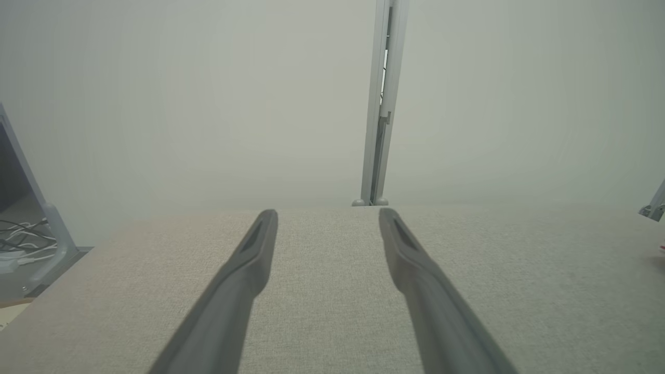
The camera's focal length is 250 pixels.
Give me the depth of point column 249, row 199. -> Estimated at 0.779 m.
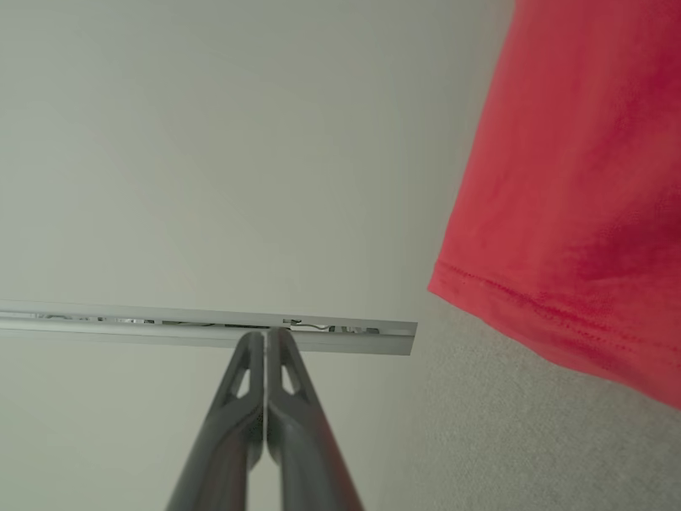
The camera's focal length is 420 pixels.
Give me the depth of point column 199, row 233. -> Estimated at 0.686 m.
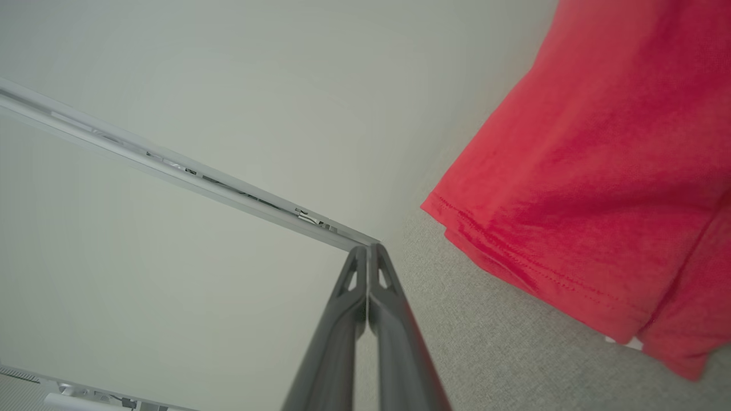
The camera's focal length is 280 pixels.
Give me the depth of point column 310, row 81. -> Estimated at 0.603 m.
